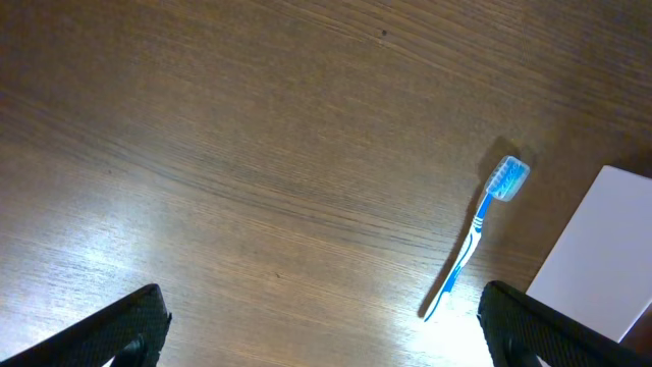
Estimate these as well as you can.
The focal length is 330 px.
How far away from the viewer does the point at (x=468, y=55) sit in cm? No need to be exact. Number only.
26
What distance separates the point at (x=488, y=73) from the point at (x=26, y=22) in cm? No need to be exact. Number only.
37
As seen in the photo, which lies farther from the camera: the point at (x=303, y=215) or the point at (x=488, y=73)?
point at (x=303, y=215)
The point at (x=154, y=193): how much farther than the point at (x=522, y=54) in cm? No need to be exact. Number only.
4
